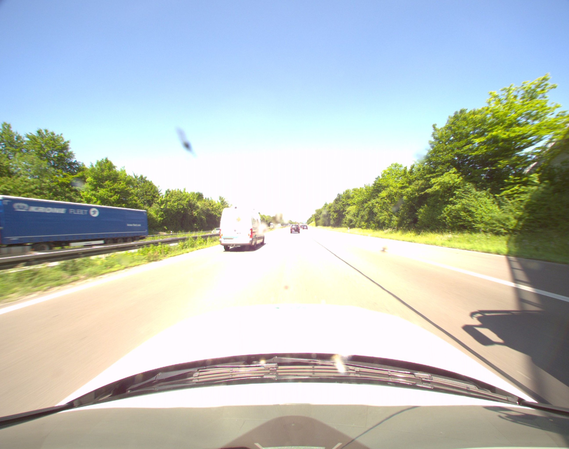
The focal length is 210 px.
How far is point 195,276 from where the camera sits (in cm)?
647

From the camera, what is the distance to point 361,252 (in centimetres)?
1174

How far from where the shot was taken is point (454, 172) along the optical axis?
65.8 feet

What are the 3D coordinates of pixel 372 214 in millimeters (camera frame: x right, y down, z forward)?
(14680, -1426, 37256)

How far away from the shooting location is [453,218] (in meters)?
18.1

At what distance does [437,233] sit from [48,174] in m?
44.7

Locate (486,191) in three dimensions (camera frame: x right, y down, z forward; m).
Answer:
(14.98, -2.39, 16.08)

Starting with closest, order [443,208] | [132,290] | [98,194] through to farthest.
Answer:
1. [132,290]
2. [443,208]
3. [98,194]

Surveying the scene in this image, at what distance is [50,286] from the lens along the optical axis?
17.8 ft

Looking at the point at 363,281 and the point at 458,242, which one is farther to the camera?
the point at 458,242

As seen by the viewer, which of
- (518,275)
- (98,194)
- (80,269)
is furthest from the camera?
(98,194)

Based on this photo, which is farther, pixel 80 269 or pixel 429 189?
pixel 429 189

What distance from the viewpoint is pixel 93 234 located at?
19843mm

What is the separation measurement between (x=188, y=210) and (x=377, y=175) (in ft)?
162

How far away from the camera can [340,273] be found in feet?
21.5

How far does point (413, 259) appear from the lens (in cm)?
899

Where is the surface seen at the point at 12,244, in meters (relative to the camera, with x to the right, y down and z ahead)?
(-18.37, 1.37, 14.17)

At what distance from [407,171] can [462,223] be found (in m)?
10.9

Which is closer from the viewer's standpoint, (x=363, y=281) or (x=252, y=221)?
(x=363, y=281)

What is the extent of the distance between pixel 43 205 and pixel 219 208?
63822 mm

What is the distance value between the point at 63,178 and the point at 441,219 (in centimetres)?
4848

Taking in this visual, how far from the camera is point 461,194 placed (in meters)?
17.8

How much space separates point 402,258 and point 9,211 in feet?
78.9
